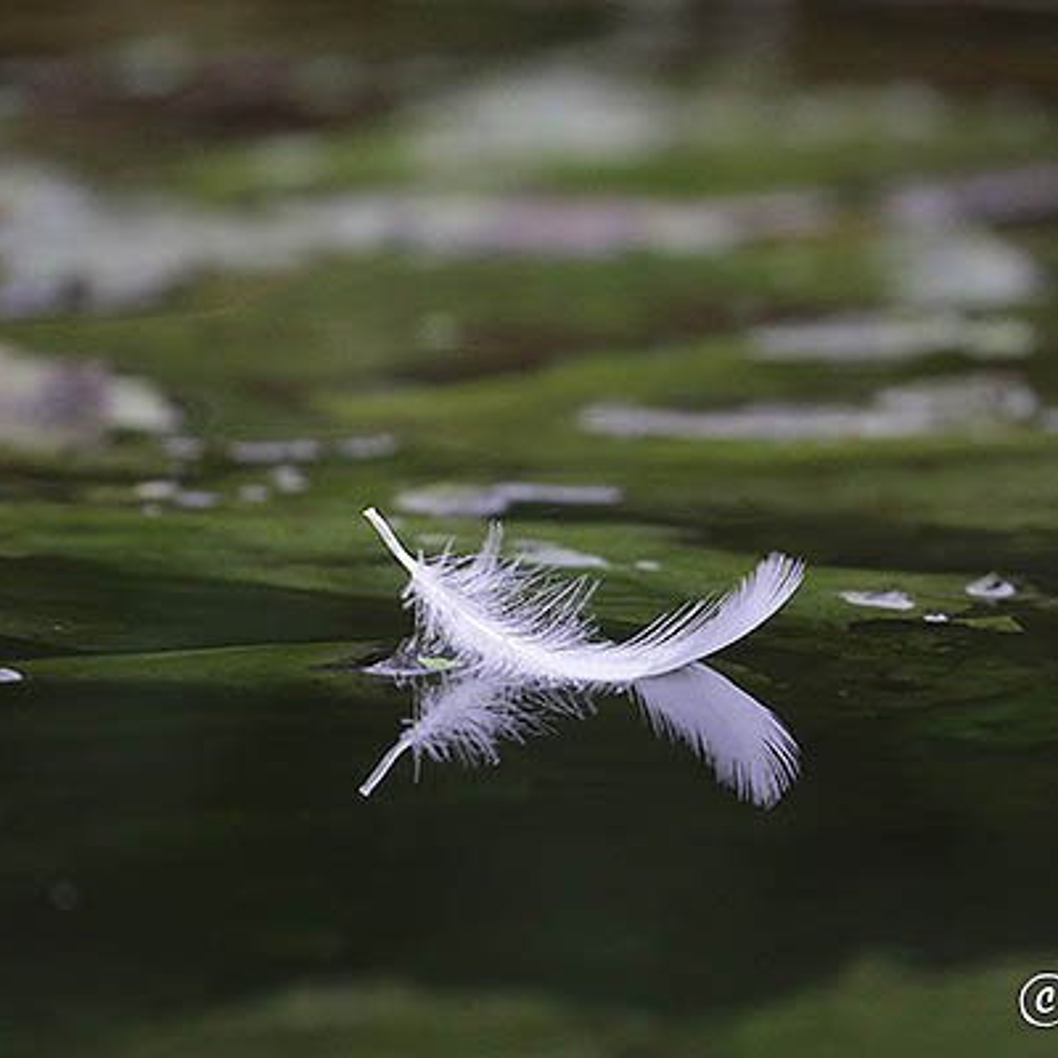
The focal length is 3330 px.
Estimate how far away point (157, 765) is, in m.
0.487
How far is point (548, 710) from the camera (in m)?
0.518
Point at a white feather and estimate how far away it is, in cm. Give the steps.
Position in the image: (554, 620)
Endpoints: (406, 599), (765, 620)
Apparent size = sqrt((765 - 406)**2 + (620 - 599)**2) = 360 px
True size ~ 5.8 cm
Distance from the camera = focal length * true size / apparent size = 3330 * 5.8 / 360 = 53.6 cm
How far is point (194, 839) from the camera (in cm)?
46.3
